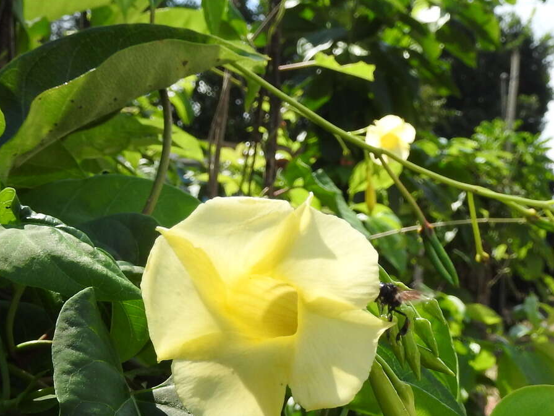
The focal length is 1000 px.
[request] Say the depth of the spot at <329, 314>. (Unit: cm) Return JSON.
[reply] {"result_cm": 22.4}
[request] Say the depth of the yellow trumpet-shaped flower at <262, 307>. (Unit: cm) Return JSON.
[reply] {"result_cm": 23.5}
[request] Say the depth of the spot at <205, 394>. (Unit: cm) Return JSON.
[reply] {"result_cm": 22.7}
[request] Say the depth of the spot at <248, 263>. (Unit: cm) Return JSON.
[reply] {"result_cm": 22.9}
